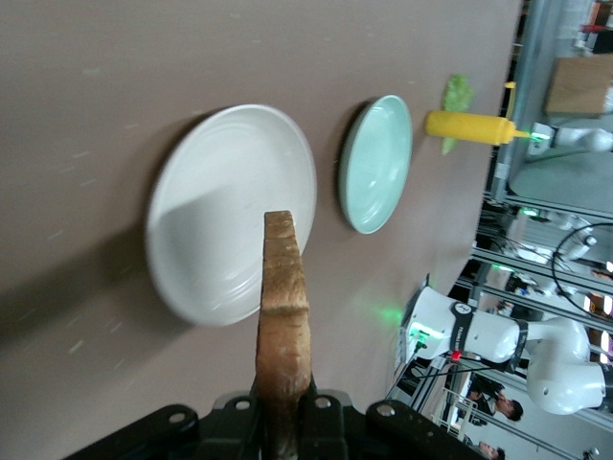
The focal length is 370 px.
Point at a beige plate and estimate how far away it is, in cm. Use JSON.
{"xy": [215, 191], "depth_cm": 30.5}
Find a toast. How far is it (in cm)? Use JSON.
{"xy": [284, 317], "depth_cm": 12.1}
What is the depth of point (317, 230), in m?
0.476
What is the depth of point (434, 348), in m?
0.941
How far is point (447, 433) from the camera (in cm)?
10.0
